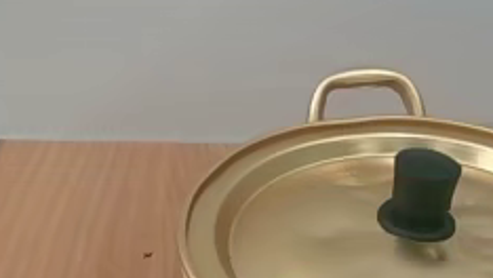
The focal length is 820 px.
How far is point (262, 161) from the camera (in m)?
0.328
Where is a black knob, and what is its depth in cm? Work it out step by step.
Location: (428, 175)
Endpoints: (414, 238), (424, 148)
Span in the image = √((424 - 414)² + (238 - 148)²) = 91 px
Real span ≈ 3.1 cm
Depth = focal length · real span / span in the image = 820 · 3.1 / 91 = 27.9 cm
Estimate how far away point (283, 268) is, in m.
0.272
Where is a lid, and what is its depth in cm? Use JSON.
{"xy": [405, 253], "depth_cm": 27.2}
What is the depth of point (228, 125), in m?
0.493
